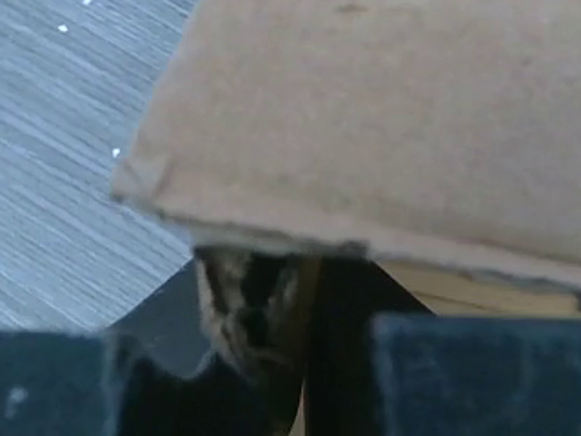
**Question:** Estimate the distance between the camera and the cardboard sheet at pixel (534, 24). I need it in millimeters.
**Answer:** Roughly 65 millimetres

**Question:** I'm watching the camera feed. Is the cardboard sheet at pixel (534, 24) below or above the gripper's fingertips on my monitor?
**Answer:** Above

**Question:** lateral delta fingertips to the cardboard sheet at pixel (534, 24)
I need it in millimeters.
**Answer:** 24 millimetres to the right

